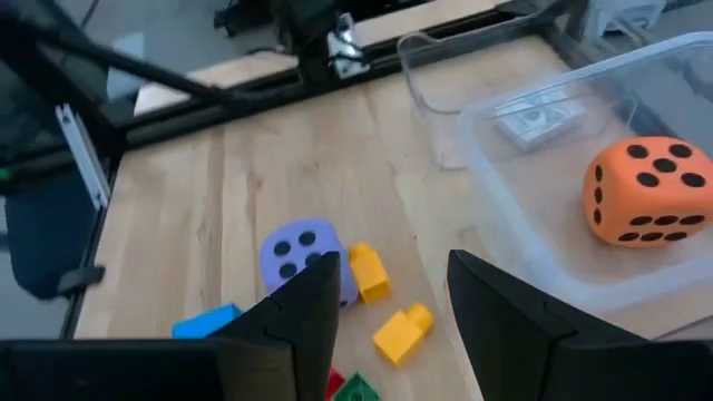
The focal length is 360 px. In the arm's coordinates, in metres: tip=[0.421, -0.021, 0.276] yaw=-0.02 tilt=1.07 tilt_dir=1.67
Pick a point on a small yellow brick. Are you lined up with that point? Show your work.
Small yellow brick: pixel (364, 262)
Spot straight below the gripper: below the picture
Offset right in the picture ≈ -0.053 m
Offset up in the picture ≈ 0.134 m
Picture right, in the arm's axes = (cos(yaw), sin(yaw)) = (cos(-0.02), sin(-0.02)) = (1.000, -0.020)
Picture up, in the arm's axes = (-sin(yaw), cos(yaw)) = (0.020, 1.000)
Move = offset right * picture right + offset up * picture up = -0.053 * (1.000, -0.020) + 0.134 * (0.020, 1.000) = (-0.050, 0.135) m
Goal = tip + move = (0.421, -0.021) + (-0.050, 0.135) = (0.371, 0.114) m
Length of the move = sqrt((-0.050)^2 + 0.135^2) = 0.144 m
Lined up (within 0.02 m)? 0.144 >= 0.02, so no
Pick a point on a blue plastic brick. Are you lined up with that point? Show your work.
Blue plastic brick: pixel (198, 326)
Spot straight below the gripper: below the picture
Offset right in the picture ≈ -0.215 m
Offset up in the picture ≈ 0.074 m
Picture right, in the arm's axes = (cos(yaw), sin(yaw)) = (cos(-0.02), sin(-0.02)) = (1.000, -0.020)
Picture up, in the arm's axes = (-sin(yaw), cos(yaw)) = (0.020, 1.000)
Move = offset right * picture right + offset up * picture up = -0.215 * (1.000, -0.020) + 0.074 * (0.020, 1.000) = (-0.214, 0.078) m
Goal = tip + move = (0.421, -0.021) + (-0.214, 0.078) = (0.207, 0.057) m
Length of the move = sqrt((-0.214)^2 + 0.078^2) = 0.228 m
Lined up (within 0.02 m)? 0.228 >= 0.02, so no
